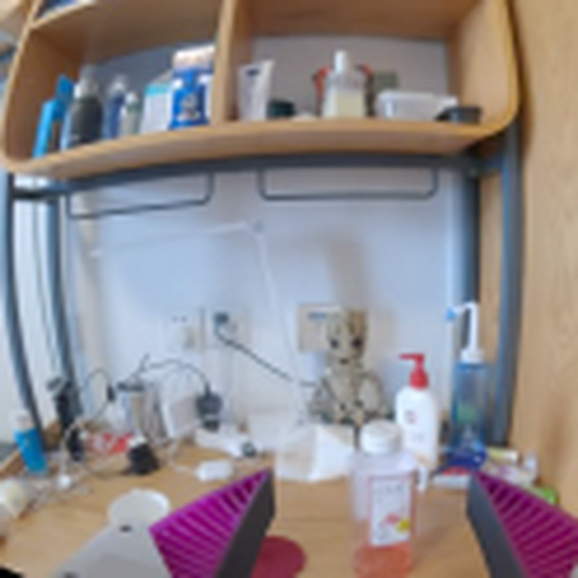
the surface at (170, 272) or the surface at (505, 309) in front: The surface at (505, 309)
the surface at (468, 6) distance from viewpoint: 543mm
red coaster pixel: (277, 561)
